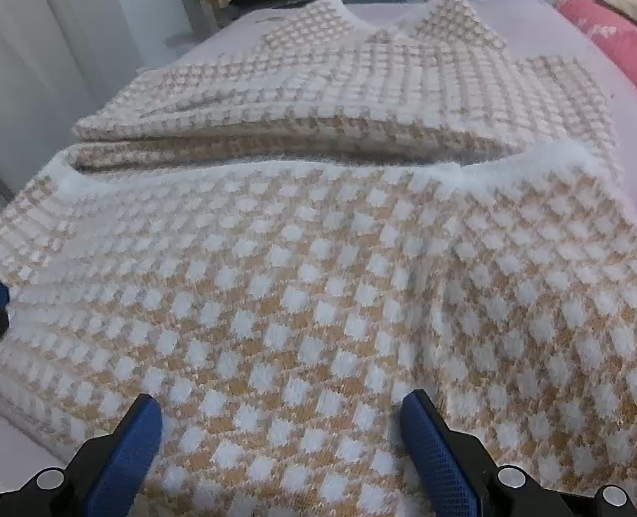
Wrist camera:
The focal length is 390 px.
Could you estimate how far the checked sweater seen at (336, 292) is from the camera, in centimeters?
12.7cm
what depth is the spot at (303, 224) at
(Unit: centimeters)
14.4cm
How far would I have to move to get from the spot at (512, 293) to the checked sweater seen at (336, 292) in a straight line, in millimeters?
58mm
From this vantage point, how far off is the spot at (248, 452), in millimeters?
95mm
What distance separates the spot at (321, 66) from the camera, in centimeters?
27.7cm
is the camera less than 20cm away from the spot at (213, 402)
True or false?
true
